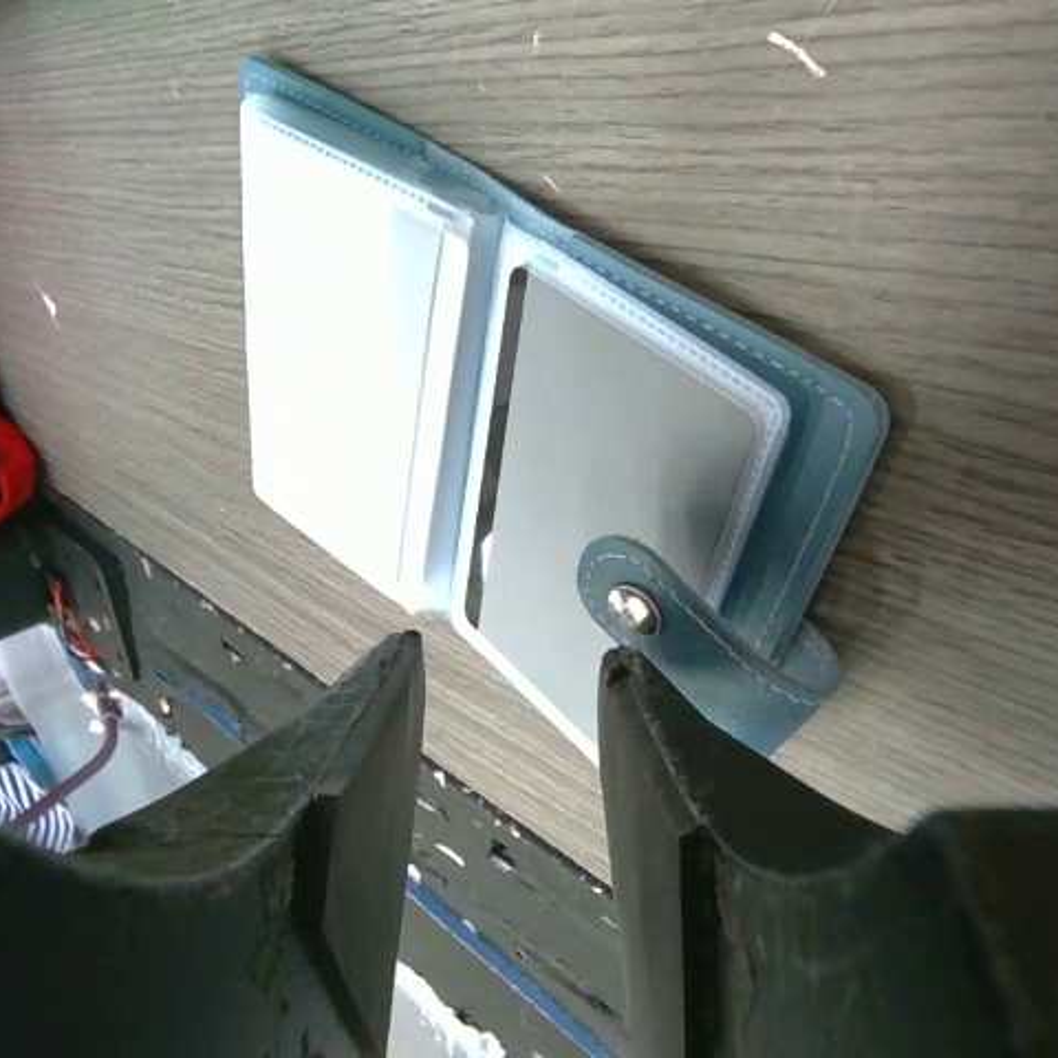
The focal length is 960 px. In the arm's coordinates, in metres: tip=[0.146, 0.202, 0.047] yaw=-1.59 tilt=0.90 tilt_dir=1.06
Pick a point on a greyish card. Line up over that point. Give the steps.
Greyish card: at (631, 439)
Going straight down, the gripper lands at: (592, 611)
Error right in the picture ~ -0.001 m
Error up in the picture ~ 0.028 m
Picture right, in the arm's axes = (cos(yaw), sin(yaw)) = (cos(-1.59), sin(-1.59)) = (-0.019, -1.000)
Picture up, in the arm's axes = (-sin(yaw), cos(yaw)) = (1.000, -0.019)
Move = error right * picture right + error up * picture up = -0.001 * (-0.019, -1.000) + 0.028 * (1.000, -0.019) = (0.028, 0.000) m
Target = tip + move = (0.146, 0.202) + (0.028, 0.000) = (0.174, 0.202) m
Distance to move = sqrt(0.028**2 + 0.000**2) = 0.028 m
Already lined up (within 0.02 m)? 0.028 >= 0.02, so no
